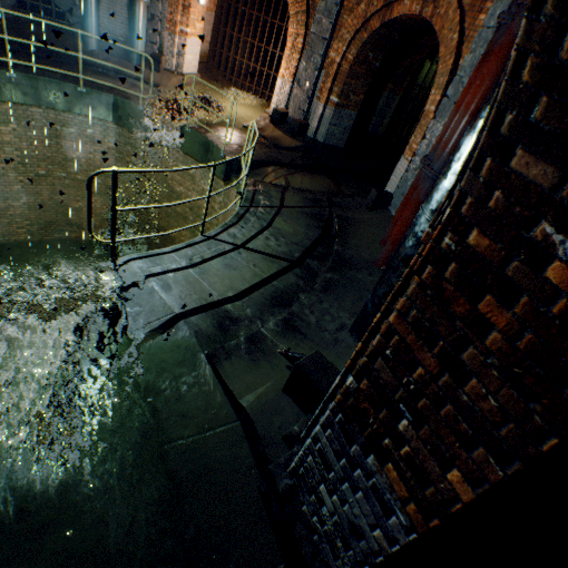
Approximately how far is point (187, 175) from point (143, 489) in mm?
9229

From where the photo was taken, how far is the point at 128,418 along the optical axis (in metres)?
3.46

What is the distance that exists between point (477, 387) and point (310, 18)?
11.8 meters

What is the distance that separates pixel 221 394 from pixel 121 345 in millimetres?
1307

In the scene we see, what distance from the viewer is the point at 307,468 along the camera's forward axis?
263 cm

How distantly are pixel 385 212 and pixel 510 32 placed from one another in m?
4.11

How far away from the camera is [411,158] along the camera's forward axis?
25.5 ft

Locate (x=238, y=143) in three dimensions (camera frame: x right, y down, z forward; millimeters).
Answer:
(-1213, -3841, 9846)

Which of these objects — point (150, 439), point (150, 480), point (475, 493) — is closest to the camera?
point (475, 493)

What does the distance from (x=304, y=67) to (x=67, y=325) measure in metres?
9.83

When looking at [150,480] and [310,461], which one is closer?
[310,461]

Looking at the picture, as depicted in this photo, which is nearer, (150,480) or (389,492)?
(389,492)

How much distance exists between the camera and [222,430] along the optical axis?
11.3 ft

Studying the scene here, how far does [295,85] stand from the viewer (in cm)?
1092

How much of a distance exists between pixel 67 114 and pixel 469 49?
997 cm

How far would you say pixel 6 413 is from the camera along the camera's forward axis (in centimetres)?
319

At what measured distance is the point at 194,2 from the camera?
11.3m

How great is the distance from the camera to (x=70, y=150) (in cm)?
1061

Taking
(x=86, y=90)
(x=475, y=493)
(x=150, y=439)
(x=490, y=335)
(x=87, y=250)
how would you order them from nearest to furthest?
1. (x=490, y=335)
2. (x=475, y=493)
3. (x=150, y=439)
4. (x=86, y=90)
5. (x=87, y=250)

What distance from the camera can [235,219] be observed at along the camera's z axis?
21.5 feet

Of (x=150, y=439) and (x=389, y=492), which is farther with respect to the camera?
(x=150, y=439)

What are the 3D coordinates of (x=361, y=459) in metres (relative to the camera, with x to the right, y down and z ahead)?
(0.46, 1.04, 2.08)

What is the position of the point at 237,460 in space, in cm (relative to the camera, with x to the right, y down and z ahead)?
(-42, 161, 325)
